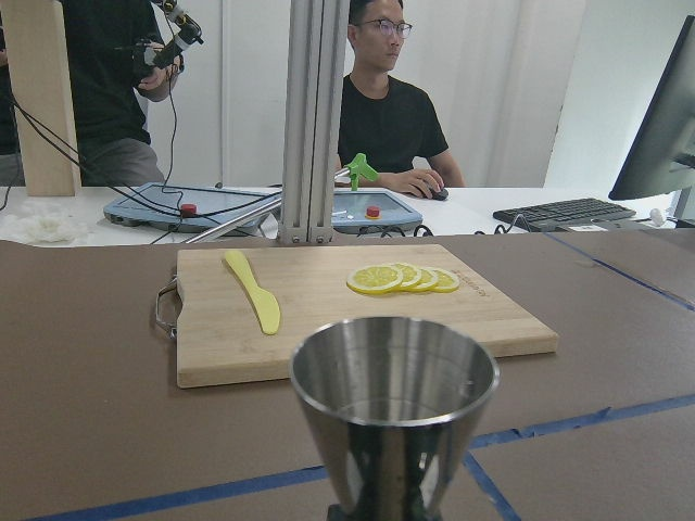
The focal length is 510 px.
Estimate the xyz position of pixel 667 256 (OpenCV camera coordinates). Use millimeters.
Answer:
(483, -10, 761)

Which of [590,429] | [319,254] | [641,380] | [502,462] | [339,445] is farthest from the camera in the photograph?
[319,254]

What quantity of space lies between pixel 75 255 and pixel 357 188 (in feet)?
2.703

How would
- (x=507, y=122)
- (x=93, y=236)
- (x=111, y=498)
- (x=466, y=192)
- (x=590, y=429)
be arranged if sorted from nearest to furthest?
1. (x=111, y=498)
2. (x=590, y=429)
3. (x=93, y=236)
4. (x=466, y=192)
5. (x=507, y=122)

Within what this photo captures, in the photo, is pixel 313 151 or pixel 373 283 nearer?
pixel 373 283

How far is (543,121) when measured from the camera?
2.330 metres

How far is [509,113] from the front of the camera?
251.2cm

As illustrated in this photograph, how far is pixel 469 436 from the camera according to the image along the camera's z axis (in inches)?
6.67

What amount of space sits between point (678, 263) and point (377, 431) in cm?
75.9

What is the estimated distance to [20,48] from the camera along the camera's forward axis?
0.985 metres

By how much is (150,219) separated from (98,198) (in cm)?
25.2

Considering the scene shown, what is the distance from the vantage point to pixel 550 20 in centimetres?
224.8

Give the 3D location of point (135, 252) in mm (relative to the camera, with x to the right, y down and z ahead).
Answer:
(-248, -13, 589)

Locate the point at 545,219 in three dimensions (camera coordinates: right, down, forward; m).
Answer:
(0.469, -0.103, 1.198)

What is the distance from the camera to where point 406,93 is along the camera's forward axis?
5.703 feet

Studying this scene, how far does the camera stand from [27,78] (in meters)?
1.009

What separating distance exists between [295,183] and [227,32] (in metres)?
1.958

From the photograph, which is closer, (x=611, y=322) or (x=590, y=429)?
(x=590, y=429)

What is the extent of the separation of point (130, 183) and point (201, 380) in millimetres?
1067

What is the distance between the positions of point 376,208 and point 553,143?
1569 millimetres

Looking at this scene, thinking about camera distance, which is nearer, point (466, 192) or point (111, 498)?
point (111, 498)

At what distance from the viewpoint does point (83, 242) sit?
871mm

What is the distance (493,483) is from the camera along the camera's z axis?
30.8cm
